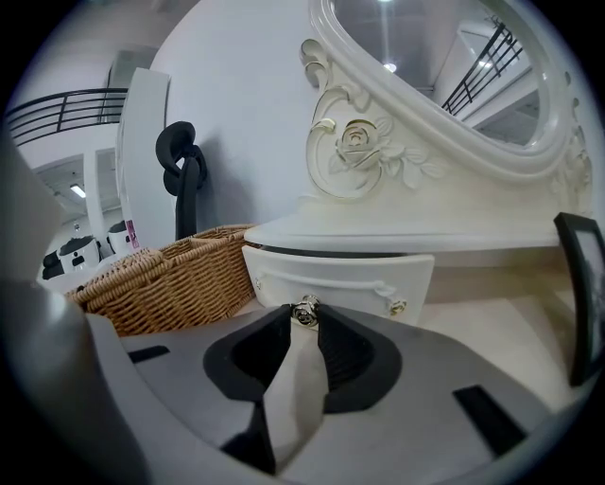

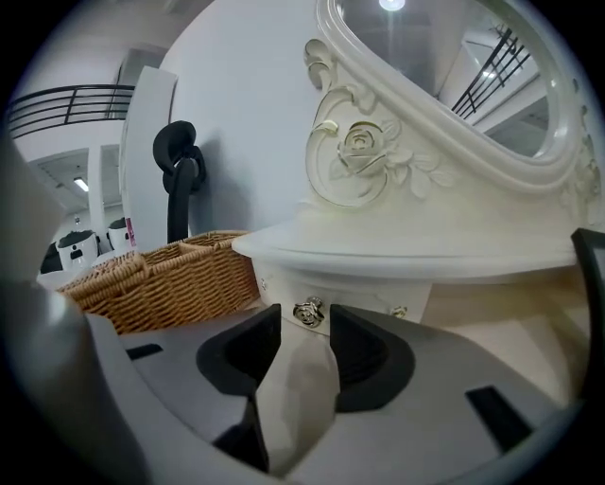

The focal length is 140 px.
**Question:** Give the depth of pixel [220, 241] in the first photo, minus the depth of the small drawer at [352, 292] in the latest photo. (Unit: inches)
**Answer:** 1.1

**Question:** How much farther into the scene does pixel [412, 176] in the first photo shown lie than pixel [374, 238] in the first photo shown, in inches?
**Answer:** 2.7

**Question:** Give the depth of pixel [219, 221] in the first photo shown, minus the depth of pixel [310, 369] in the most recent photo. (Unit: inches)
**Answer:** 14.0

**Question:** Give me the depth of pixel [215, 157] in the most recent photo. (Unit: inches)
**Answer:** 14.3

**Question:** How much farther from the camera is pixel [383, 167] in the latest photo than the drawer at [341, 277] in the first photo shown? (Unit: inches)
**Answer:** 1.9

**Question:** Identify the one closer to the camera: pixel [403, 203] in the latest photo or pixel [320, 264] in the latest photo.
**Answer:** pixel [320, 264] in the latest photo

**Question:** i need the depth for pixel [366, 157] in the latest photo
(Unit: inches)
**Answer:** 6.2

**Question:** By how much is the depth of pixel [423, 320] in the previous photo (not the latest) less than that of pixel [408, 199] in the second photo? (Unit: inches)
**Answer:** 2.0

